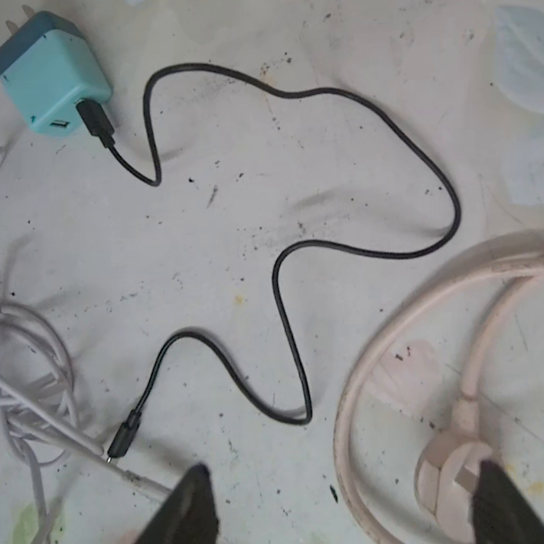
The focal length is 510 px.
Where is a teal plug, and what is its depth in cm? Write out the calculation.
Location: (53, 77)
Opposite edges: (12, 101), (89, 48)
Apparent size = √((89 − 12)² + (101 − 48)²) = 93 px
Actual size ≈ 4.5 cm
Depth = focal length × actual size / apparent size = 510 × 4.5 / 93 = 24.7 cm
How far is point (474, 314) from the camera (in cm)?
23.0
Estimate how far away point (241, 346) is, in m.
0.256
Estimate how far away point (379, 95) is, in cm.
24.2
